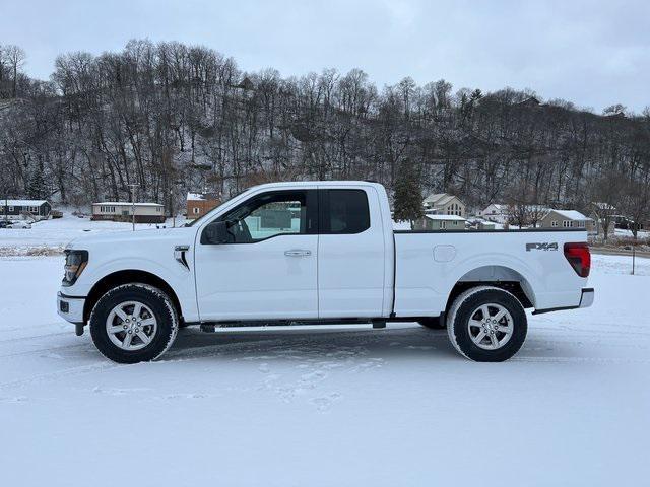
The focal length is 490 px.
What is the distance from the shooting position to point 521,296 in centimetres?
584

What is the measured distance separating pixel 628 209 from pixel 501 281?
7253 centimetres

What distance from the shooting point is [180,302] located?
5133mm

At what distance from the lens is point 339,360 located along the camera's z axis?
5234 millimetres

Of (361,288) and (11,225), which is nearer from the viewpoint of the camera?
(361,288)

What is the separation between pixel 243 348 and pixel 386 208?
7.64 ft

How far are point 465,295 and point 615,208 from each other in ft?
240

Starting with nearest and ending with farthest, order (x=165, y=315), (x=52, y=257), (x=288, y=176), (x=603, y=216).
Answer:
(x=165, y=315), (x=52, y=257), (x=288, y=176), (x=603, y=216)

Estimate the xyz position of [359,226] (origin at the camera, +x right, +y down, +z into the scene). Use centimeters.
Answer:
(37, -18, 527)

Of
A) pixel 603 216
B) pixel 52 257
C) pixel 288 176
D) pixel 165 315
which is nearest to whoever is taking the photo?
pixel 165 315

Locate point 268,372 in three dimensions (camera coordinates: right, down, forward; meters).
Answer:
(-0.55, 1.27, 4.79)

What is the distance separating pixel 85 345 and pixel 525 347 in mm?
5337

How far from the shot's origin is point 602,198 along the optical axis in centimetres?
7100

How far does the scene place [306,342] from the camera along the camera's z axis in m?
6.03

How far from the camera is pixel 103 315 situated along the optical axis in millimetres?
5055

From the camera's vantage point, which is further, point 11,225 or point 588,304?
point 11,225

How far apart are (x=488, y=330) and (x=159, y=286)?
3.59 m

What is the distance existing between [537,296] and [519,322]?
41cm

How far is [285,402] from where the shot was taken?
159 inches

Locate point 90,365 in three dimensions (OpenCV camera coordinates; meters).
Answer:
(-2.41, 1.26, 5.04)

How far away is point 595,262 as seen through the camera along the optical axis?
27328 millimetres

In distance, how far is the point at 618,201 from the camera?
2692 inches

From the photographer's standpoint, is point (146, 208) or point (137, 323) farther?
point (146, 208)
